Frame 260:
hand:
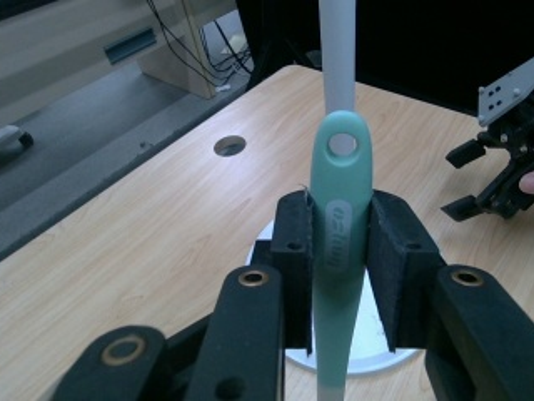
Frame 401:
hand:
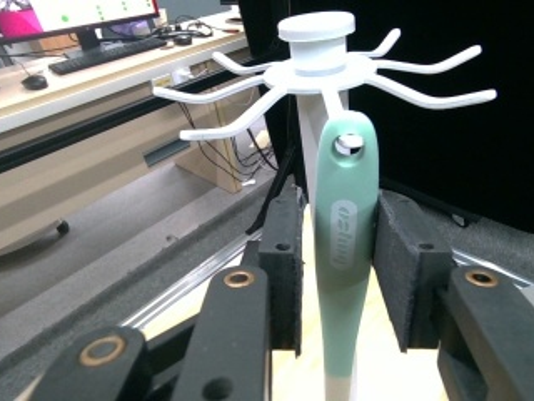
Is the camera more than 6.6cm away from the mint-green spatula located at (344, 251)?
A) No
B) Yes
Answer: B
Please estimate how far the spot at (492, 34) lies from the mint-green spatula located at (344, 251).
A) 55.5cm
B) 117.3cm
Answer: B
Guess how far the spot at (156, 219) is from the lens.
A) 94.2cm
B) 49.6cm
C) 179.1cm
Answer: C
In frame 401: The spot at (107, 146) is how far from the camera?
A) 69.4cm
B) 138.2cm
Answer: B
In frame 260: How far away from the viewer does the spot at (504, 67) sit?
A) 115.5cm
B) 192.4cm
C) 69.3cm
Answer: A
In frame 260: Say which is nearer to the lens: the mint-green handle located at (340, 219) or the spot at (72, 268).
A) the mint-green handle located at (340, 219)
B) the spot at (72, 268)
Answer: A
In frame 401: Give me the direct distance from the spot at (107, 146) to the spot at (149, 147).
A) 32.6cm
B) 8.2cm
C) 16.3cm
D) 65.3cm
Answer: C
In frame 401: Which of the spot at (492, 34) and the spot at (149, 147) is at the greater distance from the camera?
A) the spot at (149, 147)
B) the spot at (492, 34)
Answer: A
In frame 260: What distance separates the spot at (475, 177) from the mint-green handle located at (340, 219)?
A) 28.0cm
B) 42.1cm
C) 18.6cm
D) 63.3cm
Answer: B
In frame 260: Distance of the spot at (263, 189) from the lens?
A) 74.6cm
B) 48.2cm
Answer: B
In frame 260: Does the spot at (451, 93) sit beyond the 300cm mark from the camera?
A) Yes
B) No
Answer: B
